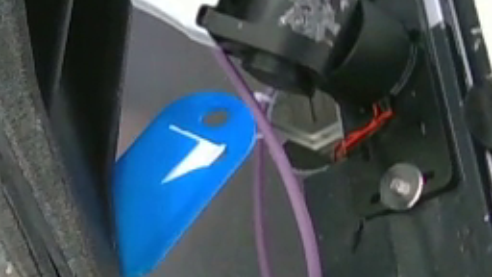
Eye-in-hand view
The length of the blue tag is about 3cm.
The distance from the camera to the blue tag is 13cm.
